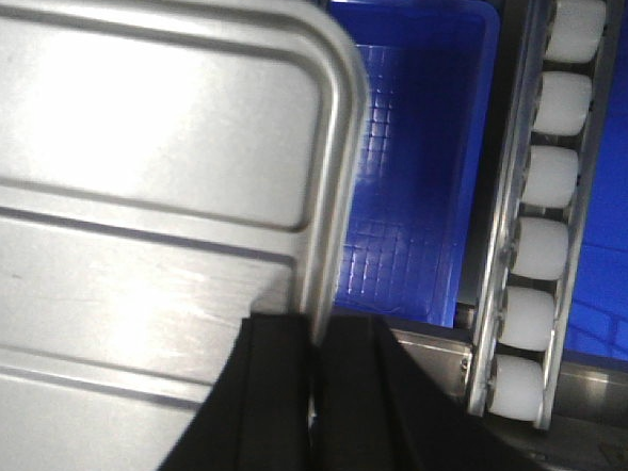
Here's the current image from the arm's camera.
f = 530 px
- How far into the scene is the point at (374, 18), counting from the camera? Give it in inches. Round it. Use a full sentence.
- The point at (374, 18) appears at a camera distance of 24 in.
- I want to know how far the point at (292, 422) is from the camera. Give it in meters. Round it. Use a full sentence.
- The point at (292, 422) lies at roughly 0.08 m from the camera.
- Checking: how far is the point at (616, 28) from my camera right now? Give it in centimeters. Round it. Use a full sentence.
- From the viewpoint of this photo, the point at (616, 28) is 25 cm away.
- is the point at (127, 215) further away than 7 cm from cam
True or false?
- True
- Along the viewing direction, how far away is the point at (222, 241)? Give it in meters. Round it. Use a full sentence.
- The z-distance from the camera to the point at (222, 241) is 0.12 m.
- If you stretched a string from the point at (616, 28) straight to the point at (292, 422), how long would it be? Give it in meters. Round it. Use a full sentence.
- The Euclidean distance from the point at (616, 28) to the point at (292, 422) measures 0.26 m.
